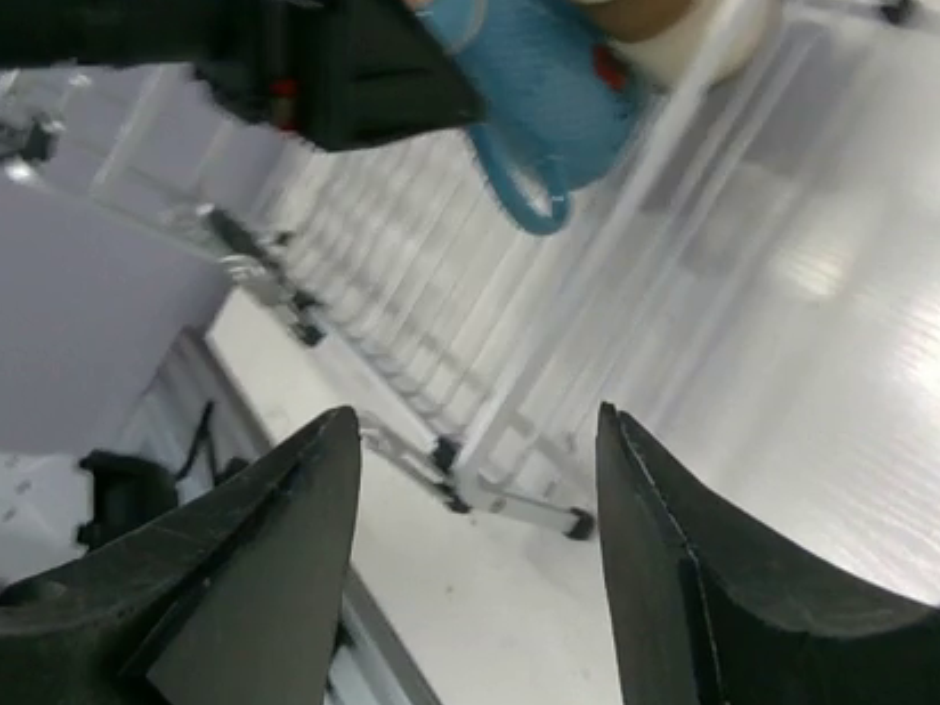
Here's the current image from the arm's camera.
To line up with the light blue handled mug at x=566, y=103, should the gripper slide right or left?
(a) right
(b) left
(a) right
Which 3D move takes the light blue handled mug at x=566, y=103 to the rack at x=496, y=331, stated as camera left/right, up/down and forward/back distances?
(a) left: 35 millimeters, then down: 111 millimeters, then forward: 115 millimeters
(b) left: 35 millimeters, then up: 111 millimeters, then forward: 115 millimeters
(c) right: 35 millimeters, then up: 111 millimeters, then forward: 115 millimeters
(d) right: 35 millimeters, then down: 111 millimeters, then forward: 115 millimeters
(a) left: 35 millimeters, then down: 111 millimeters, then forward: 115 millimeters
